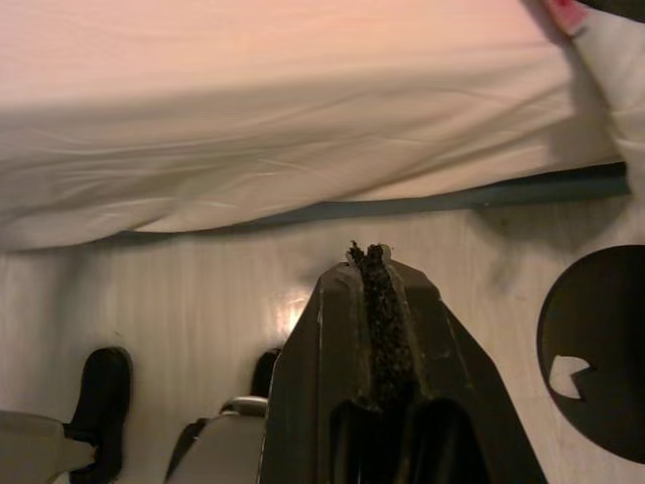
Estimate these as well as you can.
Query: How much depth separates the point at (567,121) from the floor at (202,303)? Reply in plain English.
Result: How much farther the floor at (202,303) is than the point at (567,121) from the camera: 37.2 cm.
Query: What distance is the point at (550,135) from the camera at? Reply in plain English.
Result: The scene depth at the point at (550,135) is 28.9 cm.
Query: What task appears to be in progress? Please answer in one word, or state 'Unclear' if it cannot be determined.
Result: Unclear
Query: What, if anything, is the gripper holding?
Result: Nothing visible
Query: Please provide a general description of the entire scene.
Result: The photo looks down past a dark gripper towards a pale floor, with a large expanse of light, wrinkled fabric hanging along the upper part of the view. Someone's lower legs and dark shoes are visible at the lower left. A dark round object with a small white patch stands at the right.
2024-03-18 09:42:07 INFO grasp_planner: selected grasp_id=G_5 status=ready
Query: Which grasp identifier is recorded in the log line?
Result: G_5
Query: please estimate depth for the point at (439,140)
Reply in plain English.
Result: In camera coordinates, the point at (439,140) has a depth of 29.4 cm.
